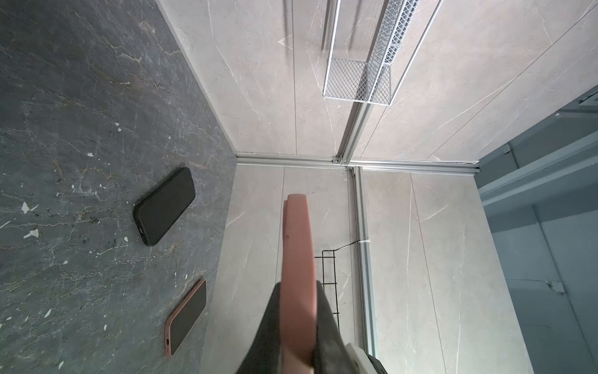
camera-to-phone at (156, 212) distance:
0.355 m
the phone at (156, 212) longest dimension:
0.148 m
